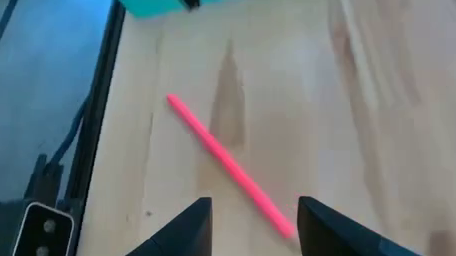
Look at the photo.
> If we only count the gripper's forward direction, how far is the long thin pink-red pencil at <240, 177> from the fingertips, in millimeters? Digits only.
120
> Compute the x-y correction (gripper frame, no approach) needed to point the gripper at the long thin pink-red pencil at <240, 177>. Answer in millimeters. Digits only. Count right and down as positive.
(-3, 43)
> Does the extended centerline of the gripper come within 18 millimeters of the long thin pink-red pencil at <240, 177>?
No.
